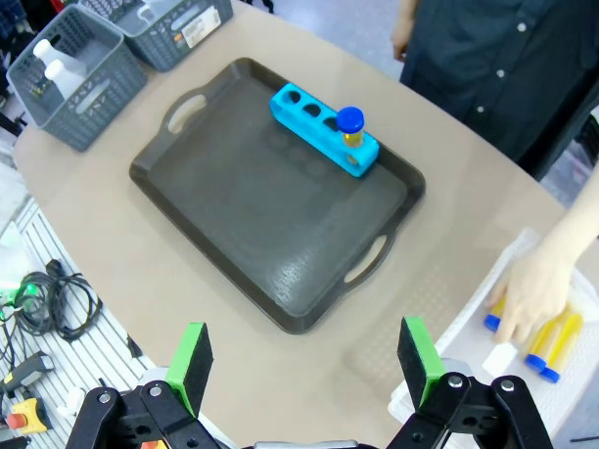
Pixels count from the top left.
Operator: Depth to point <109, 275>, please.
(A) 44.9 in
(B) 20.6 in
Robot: (B)
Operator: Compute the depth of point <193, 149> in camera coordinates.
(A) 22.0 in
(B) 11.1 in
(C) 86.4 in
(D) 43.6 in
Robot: (A)
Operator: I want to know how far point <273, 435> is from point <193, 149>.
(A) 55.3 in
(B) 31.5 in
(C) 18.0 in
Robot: (C)
